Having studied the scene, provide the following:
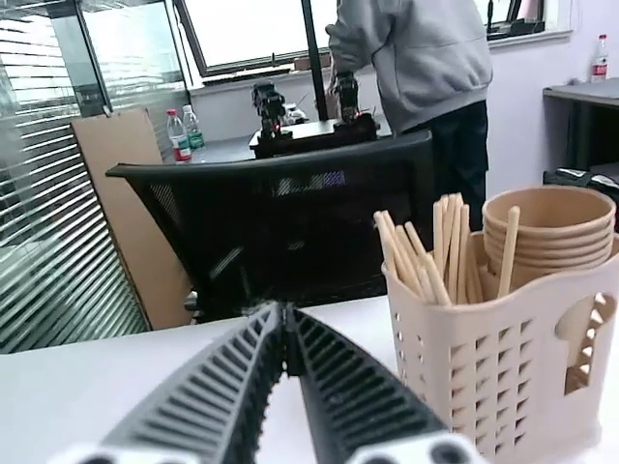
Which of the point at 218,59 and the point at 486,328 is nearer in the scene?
the point at 486,328

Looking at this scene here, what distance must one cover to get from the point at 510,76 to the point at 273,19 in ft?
3.345

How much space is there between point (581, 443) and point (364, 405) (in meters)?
0.301

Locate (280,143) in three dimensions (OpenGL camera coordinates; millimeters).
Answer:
(-46, 205, -1082)

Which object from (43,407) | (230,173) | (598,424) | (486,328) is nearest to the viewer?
(486,328)

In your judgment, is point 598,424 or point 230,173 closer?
point 598,424

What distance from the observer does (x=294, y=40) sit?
1.785 metres

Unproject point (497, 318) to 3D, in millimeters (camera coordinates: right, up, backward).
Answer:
(107, -50, -238)

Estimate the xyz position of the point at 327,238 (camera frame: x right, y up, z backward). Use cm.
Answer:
(4.7, -2.0, -74.0)

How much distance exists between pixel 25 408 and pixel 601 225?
51.2 cm

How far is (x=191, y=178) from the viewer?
0.675 metres

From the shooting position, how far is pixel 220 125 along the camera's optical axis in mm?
1860

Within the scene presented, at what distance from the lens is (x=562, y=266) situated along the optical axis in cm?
24.8

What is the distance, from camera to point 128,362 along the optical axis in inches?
19.05

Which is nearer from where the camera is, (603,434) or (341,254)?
(603,434)

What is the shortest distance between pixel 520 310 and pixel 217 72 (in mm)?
1805

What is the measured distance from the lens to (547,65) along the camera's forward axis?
1.847 meters

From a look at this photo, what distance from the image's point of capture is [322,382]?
94 millimetres

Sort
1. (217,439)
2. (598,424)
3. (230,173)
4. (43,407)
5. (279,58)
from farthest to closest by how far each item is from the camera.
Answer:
(279,58), (230,173), (43,407), (598,424), (217,439)

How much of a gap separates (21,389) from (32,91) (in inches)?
25.07

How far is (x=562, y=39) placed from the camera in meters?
1.803

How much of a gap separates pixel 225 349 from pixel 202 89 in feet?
6.046

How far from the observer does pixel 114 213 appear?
0.970 meters
